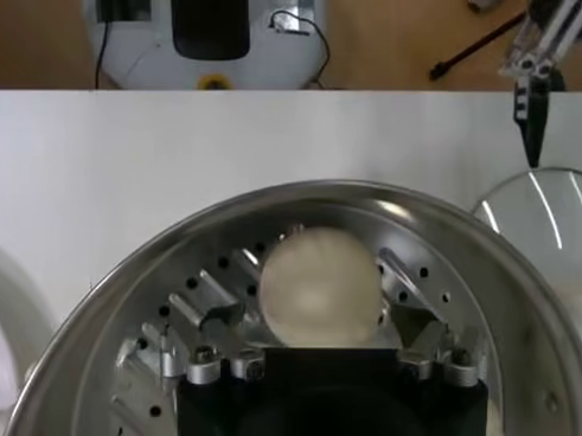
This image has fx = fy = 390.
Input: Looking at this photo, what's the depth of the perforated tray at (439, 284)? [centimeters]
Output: 26.7 centimeters
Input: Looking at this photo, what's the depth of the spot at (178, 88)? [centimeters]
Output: 87.4 centimeters
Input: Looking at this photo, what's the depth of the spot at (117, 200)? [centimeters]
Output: 37.0 centimeters
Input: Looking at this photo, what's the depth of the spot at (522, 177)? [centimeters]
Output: 44.4 centimeters
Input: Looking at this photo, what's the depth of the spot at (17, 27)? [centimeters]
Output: 106.1 centimeters
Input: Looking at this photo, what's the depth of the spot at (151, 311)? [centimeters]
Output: 23.1 centimeters
